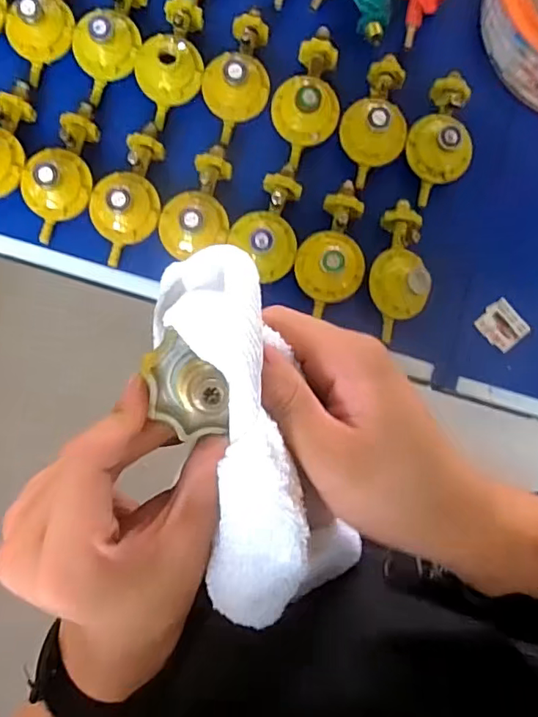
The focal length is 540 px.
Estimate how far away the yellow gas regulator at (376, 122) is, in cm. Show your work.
Opposite edges: (390, 54), (358, 190)
Real size ≈ 17.5 cm
Apparent size = √((390 − 358)² + (190 − 54)²) = 140 px
Depth = focal length × real size ÷ apparent size = 540 × 17.5 ÷ 140 = 67.5 cm
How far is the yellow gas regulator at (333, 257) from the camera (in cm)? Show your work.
Opposite edges: (350, 181), (318, 317)
Real size ≈ 16.9 cm
Apparent size = √((350 − 318)² + (317 − 181)²) = 140 px
Depth = focal length × real size ÷ apparent size = 540 × 16.9 ÷ 140 = 65.2 cm
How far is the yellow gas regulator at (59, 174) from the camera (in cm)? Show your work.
Opposite edges: (83, 101), (46, 246)
Real size ≈ 18.0 cm
Apparent size = √((83 − 46)² + (246 − 101)²) = 150 px
Depth = focal length × real size ÷ apparent size = 540 × 18.0 ÷ 150 = 64.8 cm
